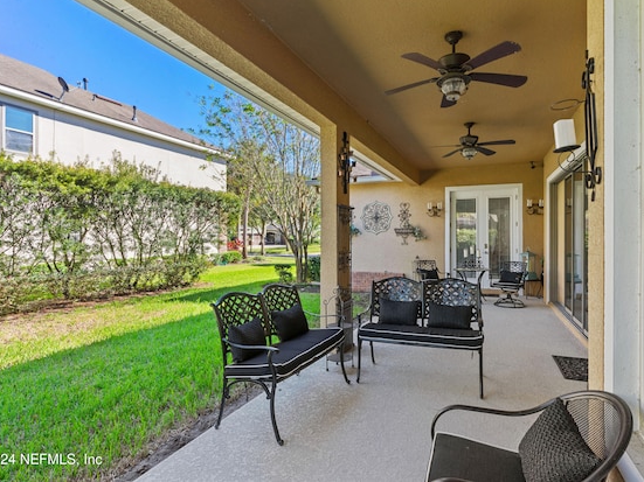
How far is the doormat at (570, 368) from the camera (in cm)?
359.6
